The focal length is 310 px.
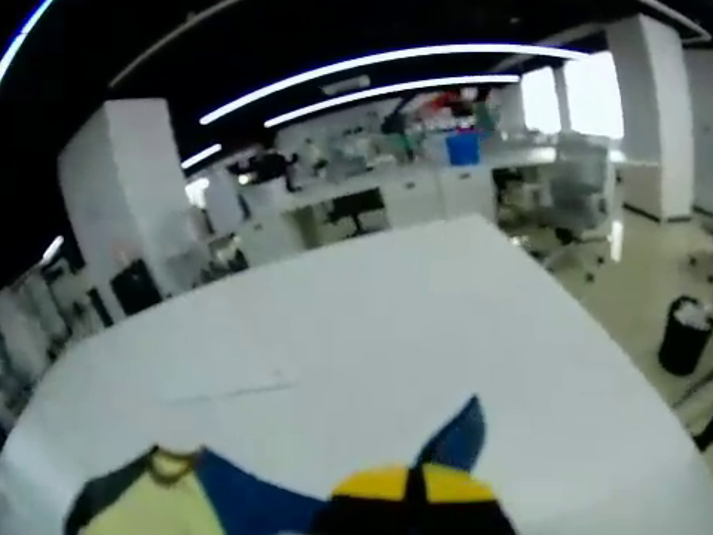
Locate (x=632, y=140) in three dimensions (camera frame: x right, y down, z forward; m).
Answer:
(3.219, -1.812, 2.504)

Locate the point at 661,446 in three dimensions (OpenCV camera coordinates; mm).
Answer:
(290, 161, 151)

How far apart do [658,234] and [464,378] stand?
128.67 inches

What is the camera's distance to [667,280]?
137.8 cm

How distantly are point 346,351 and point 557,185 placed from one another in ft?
7.567

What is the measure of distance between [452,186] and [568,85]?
14.536 ft

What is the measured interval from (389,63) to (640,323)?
592.5cm

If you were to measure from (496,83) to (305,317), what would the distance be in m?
7.368

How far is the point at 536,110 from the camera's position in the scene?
5.114 m

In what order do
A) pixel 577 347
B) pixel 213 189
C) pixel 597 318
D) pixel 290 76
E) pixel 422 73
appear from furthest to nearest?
1. pixel 422 73
2. pixel 290 76
3. pixel 213 189
4. pixel 597 318
5. pixel 577 347

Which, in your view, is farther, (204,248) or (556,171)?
(204,248)

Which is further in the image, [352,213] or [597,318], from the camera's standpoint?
[352,213]

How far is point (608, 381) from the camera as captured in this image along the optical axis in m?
0.253

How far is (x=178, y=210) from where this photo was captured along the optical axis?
290.0cm

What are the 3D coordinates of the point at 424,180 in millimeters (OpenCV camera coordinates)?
(467, -642, 2175)

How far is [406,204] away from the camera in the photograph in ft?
7.332

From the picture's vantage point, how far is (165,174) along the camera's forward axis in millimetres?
2759

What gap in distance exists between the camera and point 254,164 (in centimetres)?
433.8

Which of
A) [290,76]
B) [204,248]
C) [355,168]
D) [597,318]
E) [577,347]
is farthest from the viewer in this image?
[290,76]

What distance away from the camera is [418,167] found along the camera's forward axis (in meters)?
2.766

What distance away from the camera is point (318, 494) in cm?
25.4

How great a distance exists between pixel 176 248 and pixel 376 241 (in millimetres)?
2327
